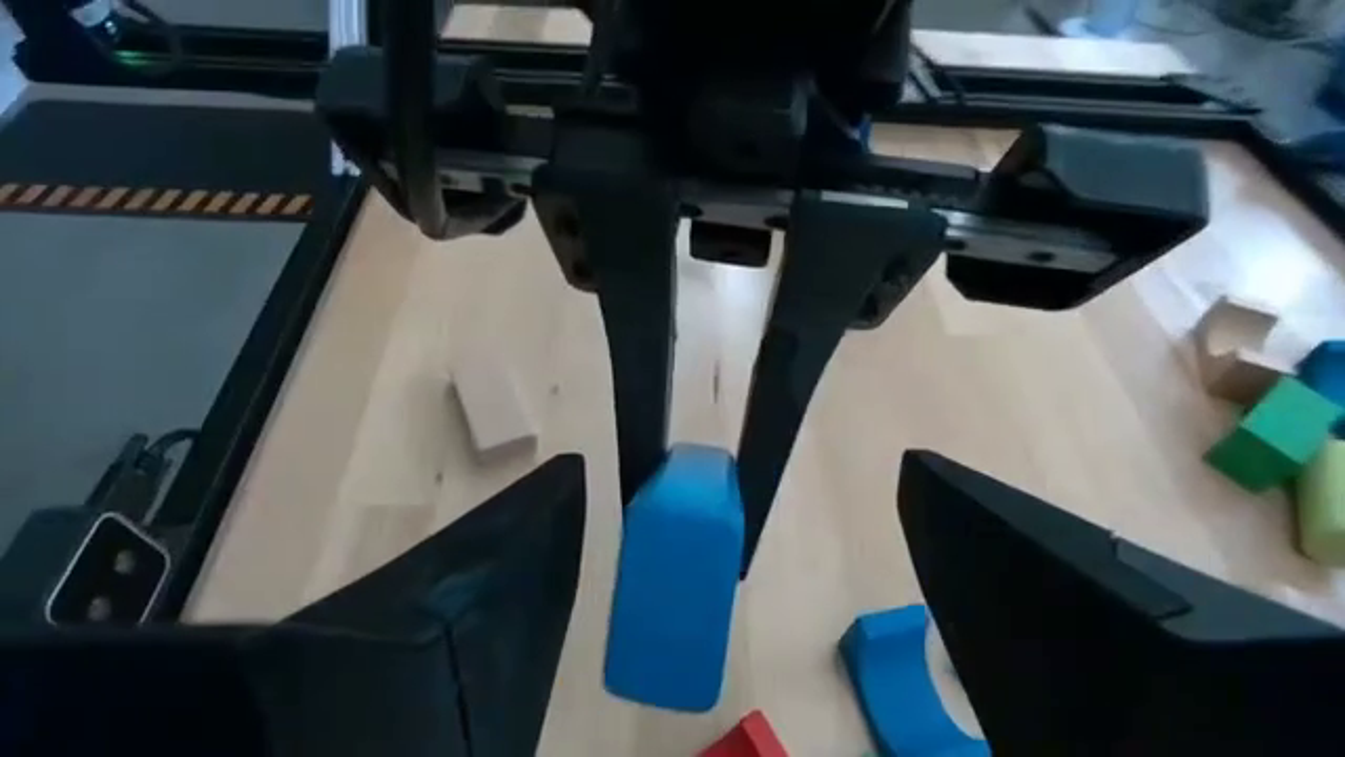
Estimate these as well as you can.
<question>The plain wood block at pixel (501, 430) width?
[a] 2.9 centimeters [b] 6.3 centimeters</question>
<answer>[a]</answer>
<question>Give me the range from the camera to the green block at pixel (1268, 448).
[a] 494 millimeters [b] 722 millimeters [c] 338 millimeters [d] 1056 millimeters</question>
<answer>[c]</answer>
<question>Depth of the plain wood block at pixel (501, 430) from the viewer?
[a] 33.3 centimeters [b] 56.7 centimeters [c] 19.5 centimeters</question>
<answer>[a]</answer>
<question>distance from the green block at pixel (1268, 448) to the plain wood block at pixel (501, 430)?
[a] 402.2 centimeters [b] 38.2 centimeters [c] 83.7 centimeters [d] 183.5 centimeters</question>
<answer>[b]</answer>
